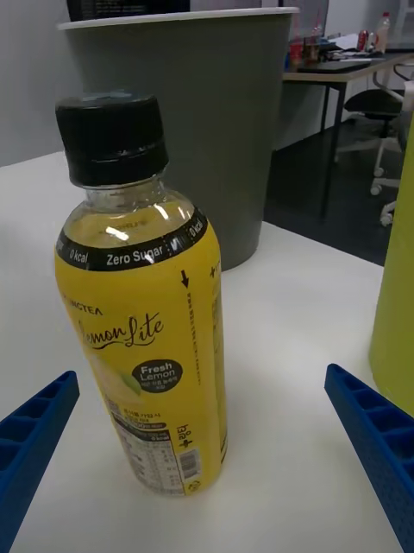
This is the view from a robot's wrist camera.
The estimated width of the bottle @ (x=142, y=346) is 6.0 cm.
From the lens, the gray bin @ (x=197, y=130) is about 27.0 cm away.
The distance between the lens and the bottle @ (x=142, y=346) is 12.1 cm.
